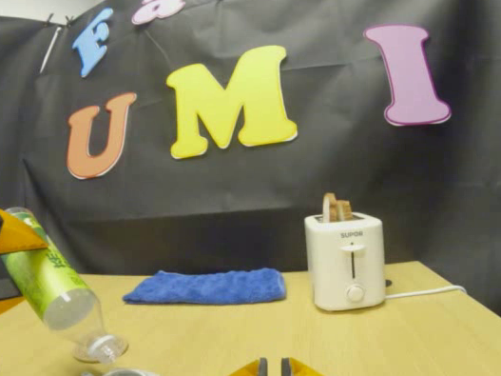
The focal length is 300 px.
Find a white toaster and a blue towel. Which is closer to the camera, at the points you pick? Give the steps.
White toaster: pixel (346, 259), depth ≈ 47.4 cm
Blue towel: pixel (227, 287), depth ≈ 63.3 cm
Compare the depths: 47.4 < 63.3
Answer: white toaster
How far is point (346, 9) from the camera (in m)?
0.611
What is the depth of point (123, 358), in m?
0.355
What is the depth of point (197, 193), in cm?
77.4
